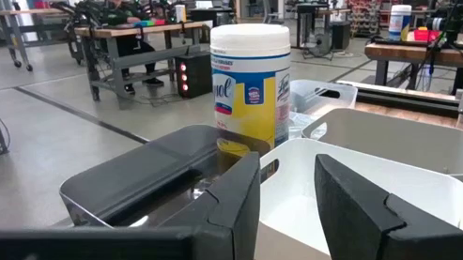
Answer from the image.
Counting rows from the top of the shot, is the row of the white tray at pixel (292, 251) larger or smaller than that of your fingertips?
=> larger
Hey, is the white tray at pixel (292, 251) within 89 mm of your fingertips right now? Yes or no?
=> no
